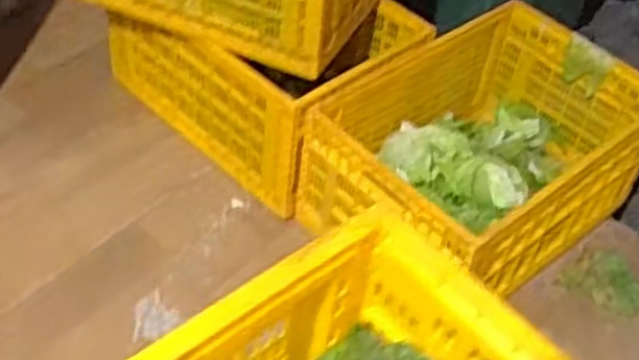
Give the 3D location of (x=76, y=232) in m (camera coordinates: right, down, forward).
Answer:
(-0.449, 0.097, 1.534)

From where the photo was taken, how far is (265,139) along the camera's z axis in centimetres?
150.3

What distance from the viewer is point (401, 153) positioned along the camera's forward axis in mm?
1515

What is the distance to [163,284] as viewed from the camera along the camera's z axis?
1.472 m

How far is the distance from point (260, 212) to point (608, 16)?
1.344 meters

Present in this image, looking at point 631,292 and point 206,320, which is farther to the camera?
point 631,292

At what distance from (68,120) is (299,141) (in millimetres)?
596

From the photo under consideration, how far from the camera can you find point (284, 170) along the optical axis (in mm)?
1492

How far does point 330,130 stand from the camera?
1365 millimetres

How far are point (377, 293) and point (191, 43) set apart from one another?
1072mm

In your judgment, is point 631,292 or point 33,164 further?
point 33,164

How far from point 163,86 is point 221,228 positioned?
33.4 cm

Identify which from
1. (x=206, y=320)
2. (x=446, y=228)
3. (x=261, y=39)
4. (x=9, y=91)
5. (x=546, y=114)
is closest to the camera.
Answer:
(x=206, y=320)

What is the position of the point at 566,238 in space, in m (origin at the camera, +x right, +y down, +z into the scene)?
(0.439, 0.104, 1.512)

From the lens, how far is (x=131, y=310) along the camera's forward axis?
1427 mm

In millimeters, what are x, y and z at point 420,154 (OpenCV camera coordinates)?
(180, -45, 1509)

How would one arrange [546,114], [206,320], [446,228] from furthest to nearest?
[546,114]
[446,228]
[206,320]

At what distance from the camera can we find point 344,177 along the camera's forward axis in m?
1.373

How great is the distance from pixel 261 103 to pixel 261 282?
3.395 ft

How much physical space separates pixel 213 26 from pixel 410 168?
1.422ft

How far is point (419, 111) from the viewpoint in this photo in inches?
64.11

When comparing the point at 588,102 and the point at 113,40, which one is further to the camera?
the point at 113,40

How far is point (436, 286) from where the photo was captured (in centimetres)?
47.6
